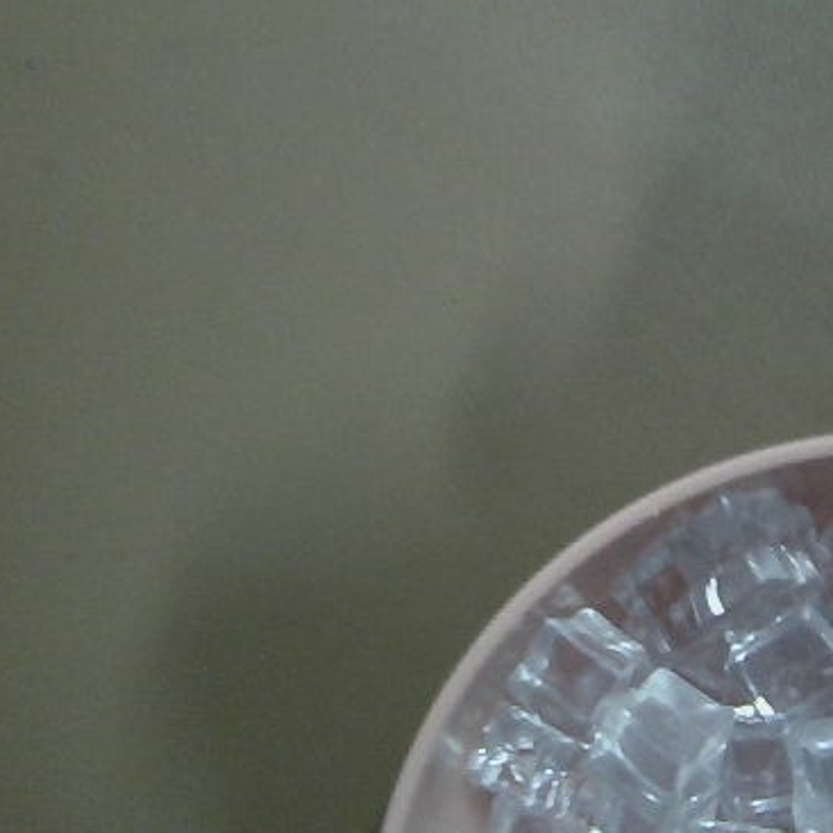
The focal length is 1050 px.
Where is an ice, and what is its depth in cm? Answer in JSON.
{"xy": [579, 659], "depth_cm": 23.2}
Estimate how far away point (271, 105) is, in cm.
29.0
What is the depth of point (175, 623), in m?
0.292
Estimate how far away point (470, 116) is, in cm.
28.8
